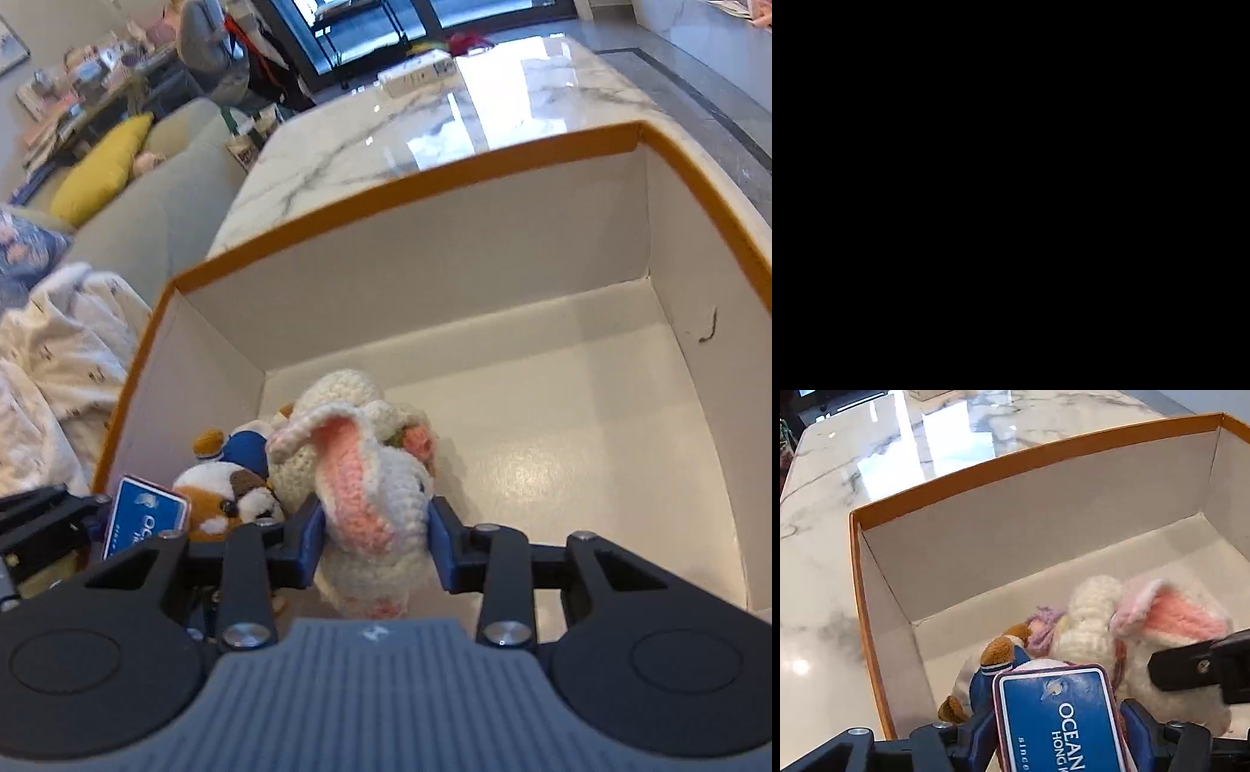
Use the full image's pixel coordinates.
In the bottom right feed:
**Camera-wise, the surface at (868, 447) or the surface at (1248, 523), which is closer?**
Looking at the surface at (868, 447) and the surface at (1248, 523), what sits nearer the lens is the surface at (1248, 523).

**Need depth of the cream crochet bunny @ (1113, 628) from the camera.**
Measured from the camera, the cream crochet bunny @ (1113, 628) is 15.9 centimetres away.

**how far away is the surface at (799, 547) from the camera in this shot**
The range from the camera to the surface at (799, 547) is 39.9 centimetres.

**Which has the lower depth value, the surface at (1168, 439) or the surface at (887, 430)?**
Comparing the surface at (1168, 439) and the surface at (887, 430), the smaller distance from the camera belongs to the surface at (1168, 439).

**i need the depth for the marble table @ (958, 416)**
The z-distance from the camera to the marble table @ (958, 416) is 56.8 centimetres.

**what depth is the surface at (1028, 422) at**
The camera's distance to the surface at (1028, 422) comes out to 52.4 centimetres.

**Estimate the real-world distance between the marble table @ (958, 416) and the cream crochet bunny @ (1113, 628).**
The actual distance between the marble table @ (958, 416) and the cream crochet bunny @ (1113, 628) is close to 51.4 centimetres.

